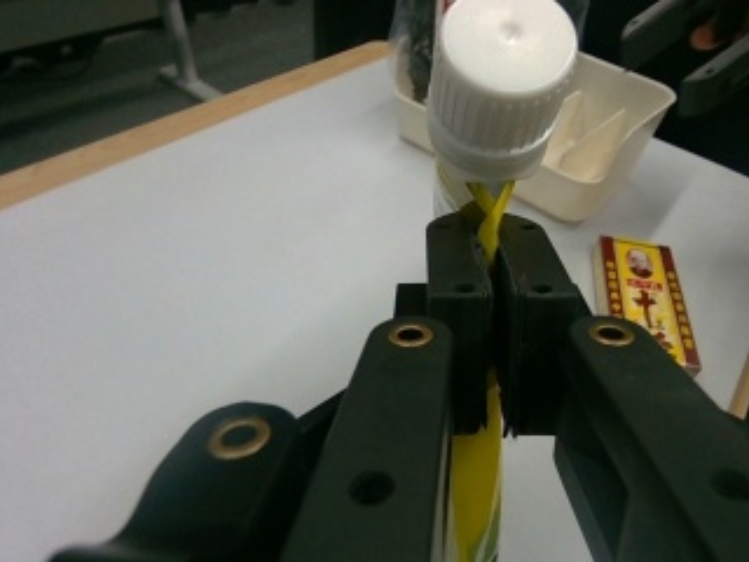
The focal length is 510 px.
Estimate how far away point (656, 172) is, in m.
0.536
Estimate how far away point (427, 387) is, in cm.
6.6
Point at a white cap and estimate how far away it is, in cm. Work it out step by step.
Position in the image: (506, 45)
Edges: (430, 77), (562, 98)
Size in the image = sqrt((562 - 430)^2 + (98 - 77)^2) = 134 px
Physical size ≈ 2.3 cm
Distance = focal length * physical size / size in the image = 510 * 2.3 / 134 = 8.8 cm
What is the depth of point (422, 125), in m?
0.484
